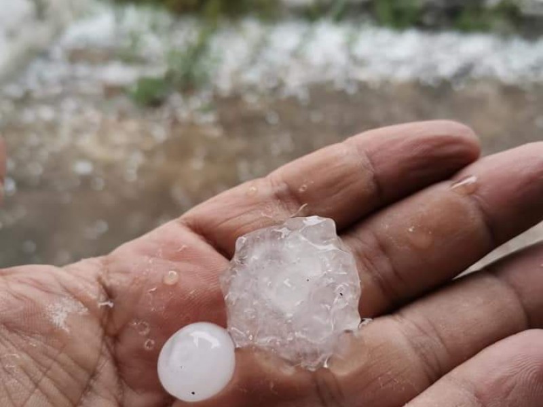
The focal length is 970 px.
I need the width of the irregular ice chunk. Roughly 32 mm.
